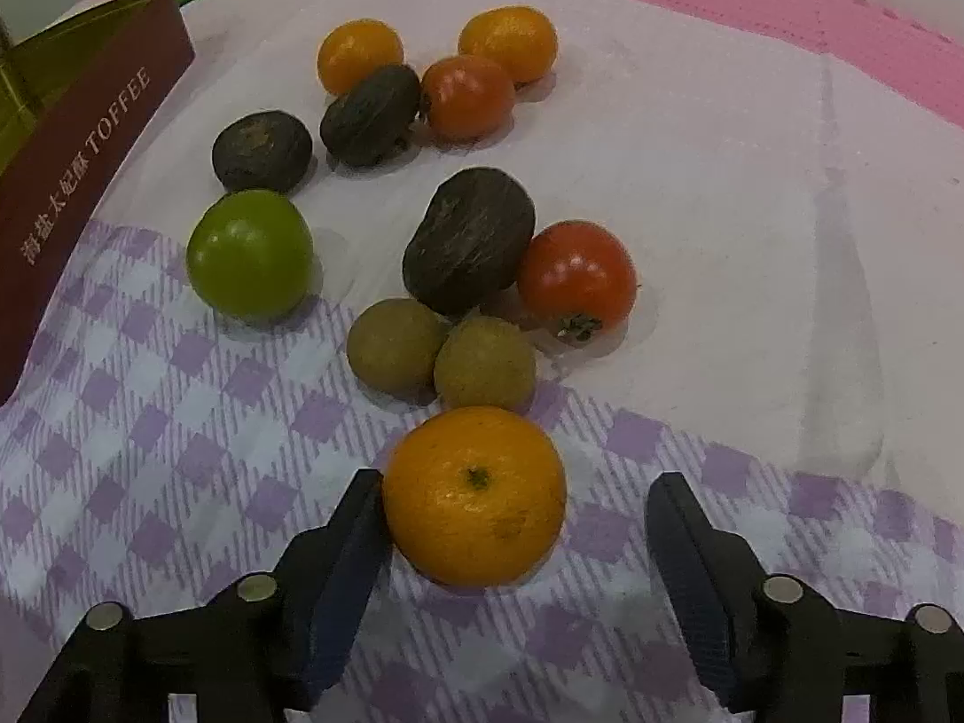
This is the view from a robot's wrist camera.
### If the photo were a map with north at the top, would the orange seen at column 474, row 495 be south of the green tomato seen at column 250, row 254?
Yes

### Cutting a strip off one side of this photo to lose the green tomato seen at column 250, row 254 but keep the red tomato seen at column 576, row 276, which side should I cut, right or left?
Left

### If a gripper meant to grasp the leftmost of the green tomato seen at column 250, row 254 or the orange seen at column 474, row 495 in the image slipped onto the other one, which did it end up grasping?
The orange

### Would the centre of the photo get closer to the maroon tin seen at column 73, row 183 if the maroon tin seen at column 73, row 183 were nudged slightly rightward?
Yes

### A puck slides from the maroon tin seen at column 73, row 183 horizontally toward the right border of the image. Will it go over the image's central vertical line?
Yes

